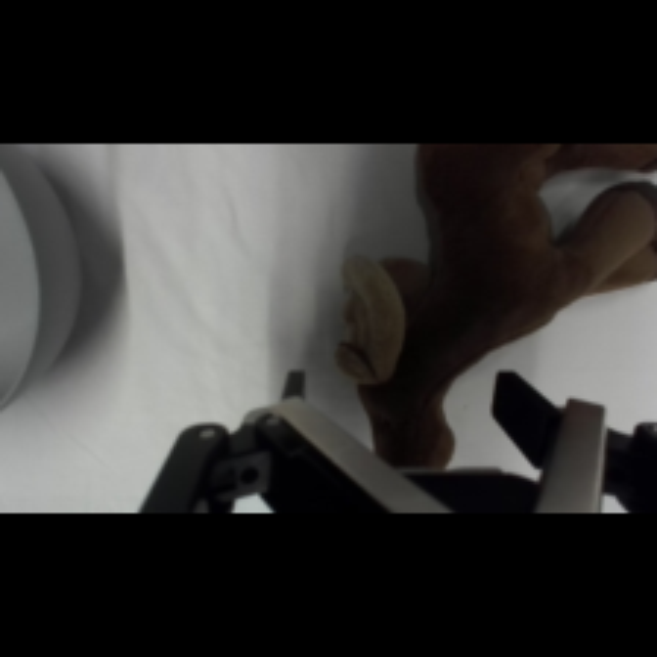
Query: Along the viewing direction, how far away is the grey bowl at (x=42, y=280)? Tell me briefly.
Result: About 148 mm.
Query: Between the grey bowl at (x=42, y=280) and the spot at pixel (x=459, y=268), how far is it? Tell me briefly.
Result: They're about 180 mm apart.
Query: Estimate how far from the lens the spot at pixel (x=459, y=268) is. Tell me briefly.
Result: Around 162 mm.
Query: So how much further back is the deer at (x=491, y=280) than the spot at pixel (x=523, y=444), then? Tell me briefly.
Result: Close to 28 mm.
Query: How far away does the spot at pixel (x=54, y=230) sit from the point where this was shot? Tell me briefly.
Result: Around 161 mm.
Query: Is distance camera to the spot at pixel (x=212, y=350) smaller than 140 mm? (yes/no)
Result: No.
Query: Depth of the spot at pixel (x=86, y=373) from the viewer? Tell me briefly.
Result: It's about 218 mm away.
